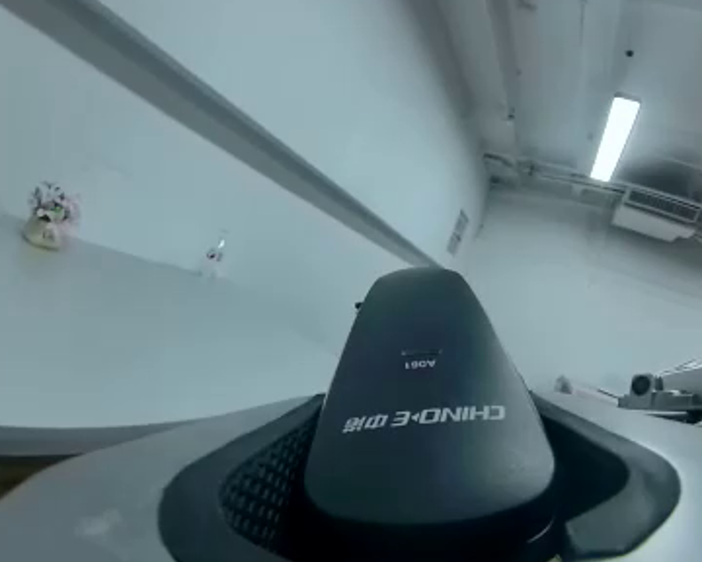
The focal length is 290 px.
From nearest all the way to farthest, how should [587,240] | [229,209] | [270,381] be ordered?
[270,381]
[229,209]
[587,240]

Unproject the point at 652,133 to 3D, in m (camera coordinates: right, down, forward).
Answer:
(2.832, -1.400, 1.689)

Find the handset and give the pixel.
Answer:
[428, 422]

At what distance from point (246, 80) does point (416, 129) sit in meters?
1.374

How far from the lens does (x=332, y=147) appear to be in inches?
59.82

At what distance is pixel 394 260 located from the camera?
268.8cm

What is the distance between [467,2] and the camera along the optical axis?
146.3 cm

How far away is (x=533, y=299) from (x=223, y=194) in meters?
3.579

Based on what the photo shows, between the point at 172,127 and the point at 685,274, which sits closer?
the point at 172,127

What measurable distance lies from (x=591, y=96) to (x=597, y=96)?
5.4 cm

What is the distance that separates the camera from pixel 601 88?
63.39 inches

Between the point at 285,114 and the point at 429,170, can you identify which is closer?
the point at 285,114

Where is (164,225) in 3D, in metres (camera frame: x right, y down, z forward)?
(-0.795, -0.217, 1.187)

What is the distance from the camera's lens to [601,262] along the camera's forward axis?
2.889 m

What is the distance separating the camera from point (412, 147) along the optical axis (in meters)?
2.056

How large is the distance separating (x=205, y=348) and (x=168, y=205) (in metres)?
0.767

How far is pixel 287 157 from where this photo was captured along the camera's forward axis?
1.491 meters

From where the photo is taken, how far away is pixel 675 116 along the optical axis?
1.358 m
